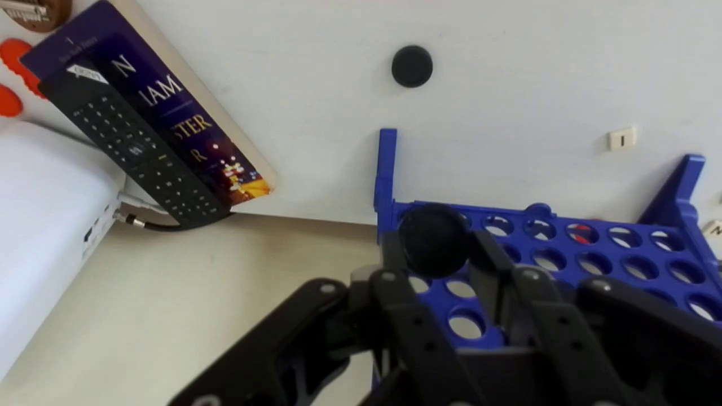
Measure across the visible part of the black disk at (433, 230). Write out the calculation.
True size ≈ 3.1 cm
Endpoints: (425, 203), (447, 276)
Size in the image = sqrt((447 - 425)^2 + (276 - 203)^2) = 76 px
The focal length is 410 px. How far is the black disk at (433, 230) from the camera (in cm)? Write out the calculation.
Distance = focal length * true size / size in the image = 410 * 3.1 / 76 = 16.7 cm
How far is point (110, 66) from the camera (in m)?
0.305
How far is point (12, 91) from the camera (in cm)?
36.2
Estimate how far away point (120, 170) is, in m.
0.394
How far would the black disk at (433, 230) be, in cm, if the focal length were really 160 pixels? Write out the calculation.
Distance = focal length * true size / size in the image = 160 * 3.1 / 76 = 6.5 cm
